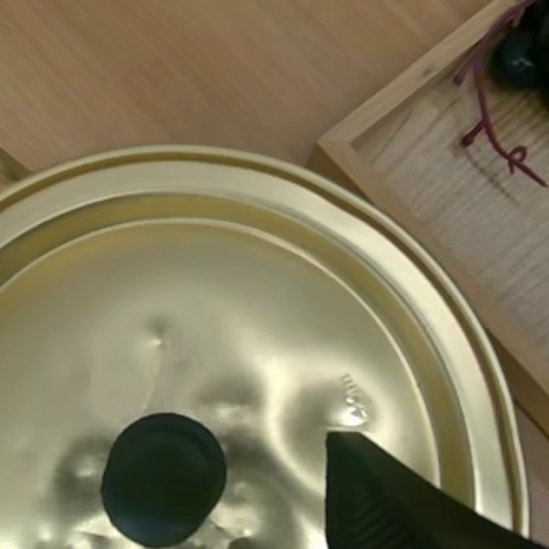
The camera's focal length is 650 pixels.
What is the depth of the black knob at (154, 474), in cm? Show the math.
Actual size ≈ 2.4 cm
Opposite edges: (112, 446), (210, 511)
Size in the image = √((210 - 112)² + (511 - 446)²) = 118 px
Distance = focal length × actual size / size in the image = 650 × 2.4 / 118 = 13.2 cm
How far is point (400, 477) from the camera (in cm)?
9.1
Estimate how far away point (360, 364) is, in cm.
16.4
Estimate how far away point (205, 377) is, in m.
0.16
